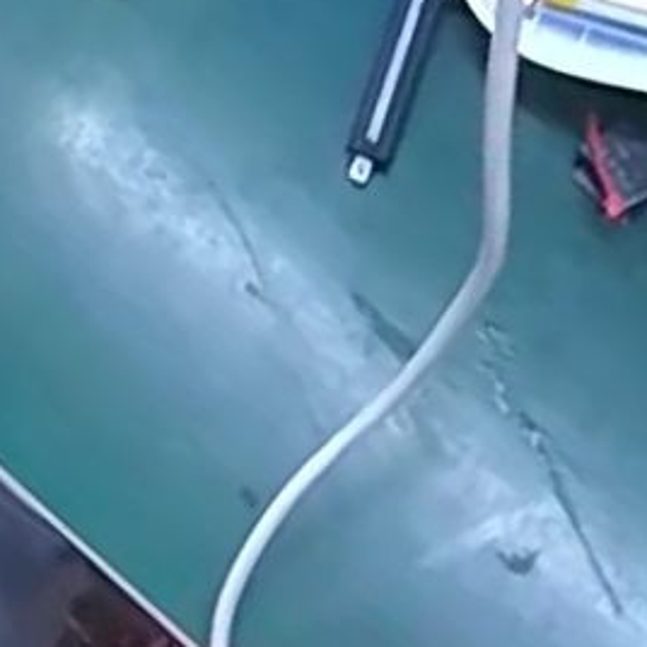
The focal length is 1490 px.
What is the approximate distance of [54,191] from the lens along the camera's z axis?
1.169 ft

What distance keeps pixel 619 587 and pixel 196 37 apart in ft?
0.54

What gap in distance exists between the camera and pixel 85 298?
0.35m

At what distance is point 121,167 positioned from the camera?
1.171 ft

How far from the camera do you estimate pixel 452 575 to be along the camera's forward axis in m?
0.33

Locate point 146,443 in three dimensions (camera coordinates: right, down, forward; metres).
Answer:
(-0.039, 0.027, 0.332)

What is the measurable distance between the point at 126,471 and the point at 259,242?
0.204 feet

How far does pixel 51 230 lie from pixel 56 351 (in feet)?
0.10

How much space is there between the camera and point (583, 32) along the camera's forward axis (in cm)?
35.1

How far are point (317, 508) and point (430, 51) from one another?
112 mm

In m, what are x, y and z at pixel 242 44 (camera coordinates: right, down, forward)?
(-0.020, -0.068, 0.363)

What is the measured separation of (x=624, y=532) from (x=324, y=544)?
0.219 feet

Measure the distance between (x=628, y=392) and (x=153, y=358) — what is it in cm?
10.9

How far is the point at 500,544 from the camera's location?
0.33 m

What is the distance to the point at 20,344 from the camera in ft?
1.13

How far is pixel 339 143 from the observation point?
1.152 feet

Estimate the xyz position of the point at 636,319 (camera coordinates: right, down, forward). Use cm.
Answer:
(7.2, -0.1, 34.2)

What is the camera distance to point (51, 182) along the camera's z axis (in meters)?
0.36
